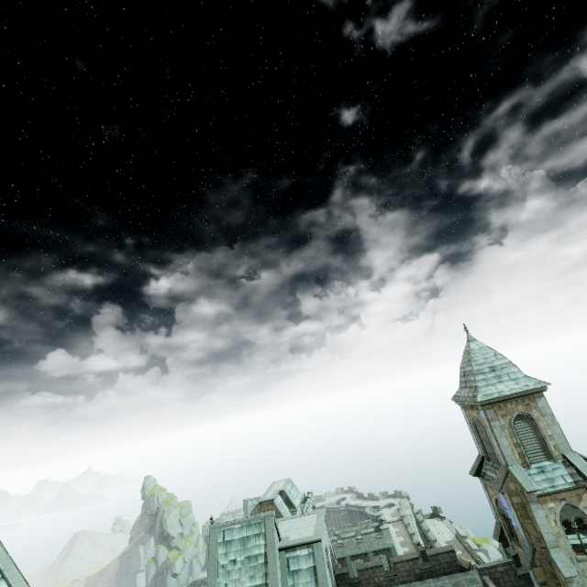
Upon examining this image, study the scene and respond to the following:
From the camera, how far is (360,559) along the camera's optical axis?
40844 mm

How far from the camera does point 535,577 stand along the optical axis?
20.3m

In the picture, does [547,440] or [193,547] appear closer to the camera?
[547,440]

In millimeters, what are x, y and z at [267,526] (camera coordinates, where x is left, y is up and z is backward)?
(2125, -18901, -23859)

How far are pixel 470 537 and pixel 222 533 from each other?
66571 millimetres

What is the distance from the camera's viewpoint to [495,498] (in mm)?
24297

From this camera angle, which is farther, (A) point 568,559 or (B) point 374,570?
(B) point 374,570

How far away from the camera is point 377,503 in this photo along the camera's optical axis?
6750 cm

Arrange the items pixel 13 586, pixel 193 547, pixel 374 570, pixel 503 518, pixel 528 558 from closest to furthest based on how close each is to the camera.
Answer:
pixel 13 586 → pixel 528 558 → pixel 503 518 → pixel 374 570 → pixel 193 547

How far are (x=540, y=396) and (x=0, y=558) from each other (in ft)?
134

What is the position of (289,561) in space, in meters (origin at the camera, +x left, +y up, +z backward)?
(0.33, -21.21, -23.20)

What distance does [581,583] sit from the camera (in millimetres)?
19234

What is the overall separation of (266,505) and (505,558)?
2924 centimetres

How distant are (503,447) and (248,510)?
39248 millimetres

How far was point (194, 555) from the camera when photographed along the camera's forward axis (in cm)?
7175

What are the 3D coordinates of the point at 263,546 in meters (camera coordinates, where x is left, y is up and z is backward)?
(2.35, -19.90, -23.11)

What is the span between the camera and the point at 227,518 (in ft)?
248

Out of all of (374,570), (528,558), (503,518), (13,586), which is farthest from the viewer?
(374,570)

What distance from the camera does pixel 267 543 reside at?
909 inches

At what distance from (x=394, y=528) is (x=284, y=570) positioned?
43830 millimetres

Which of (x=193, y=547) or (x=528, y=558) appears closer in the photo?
(x=528, y=558)

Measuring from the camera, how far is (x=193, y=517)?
78062mm

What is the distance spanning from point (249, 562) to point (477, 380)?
2349 centimetres
